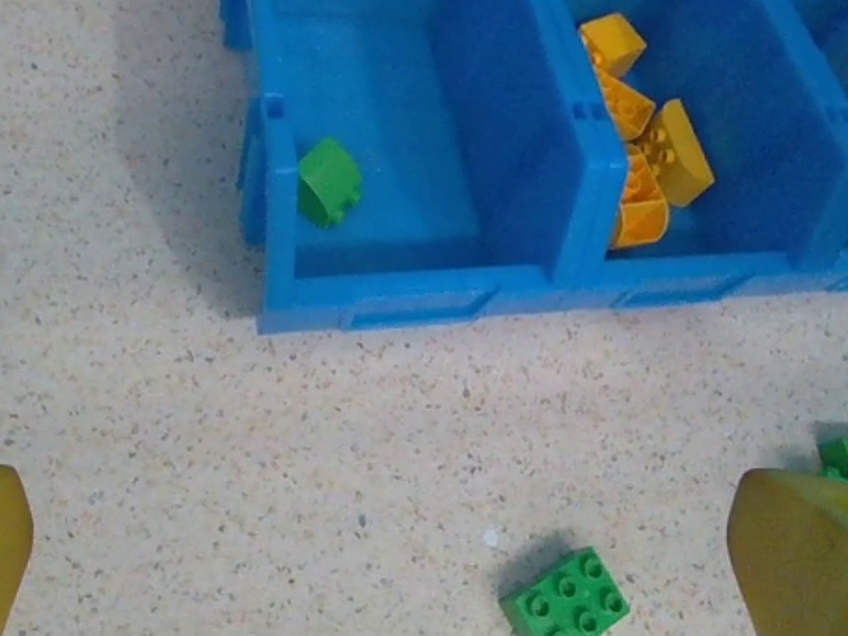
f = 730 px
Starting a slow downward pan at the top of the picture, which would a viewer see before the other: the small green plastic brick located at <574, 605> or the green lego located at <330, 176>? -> the green lego
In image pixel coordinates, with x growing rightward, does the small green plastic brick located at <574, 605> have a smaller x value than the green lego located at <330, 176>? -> no
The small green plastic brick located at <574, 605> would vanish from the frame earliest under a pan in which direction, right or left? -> left
